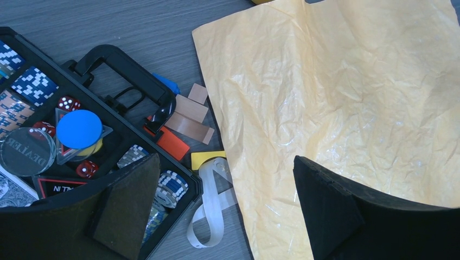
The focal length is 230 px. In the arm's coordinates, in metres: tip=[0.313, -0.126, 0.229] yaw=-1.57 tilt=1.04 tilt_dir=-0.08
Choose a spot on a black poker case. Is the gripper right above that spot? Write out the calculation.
Black poker case: at (71, 75)
Where the gripper would land: (210, 164)
Error right in the picture ~ -0.181 m
Error up in the picture ~ 0.112 m
Picture right, in the arm's axes = (cos(yaw), sin(yaw)) = (cos(-1.57), sin(-1.57)) = (0.001, -1.000)
Picture up, in the arm's axes = (-sin(yaw), cos(yaw)) = (1.000, 0.001)
Move = error right * picture right + error up * picture up = -0.181 * (0.001, -1.000) + 0.112 * (1.000, 0.001) = (0.112, 0.181) m
New position = tip + move = (0.313, -0.126) + (0.112, 0.181) = (0.425, 0.055) m
Length of the move = sqrt(0.112**2 + 0.181**2) = 0.213 m
Lined up (within 0.02 m)? 0.213 >= 0.02, so no
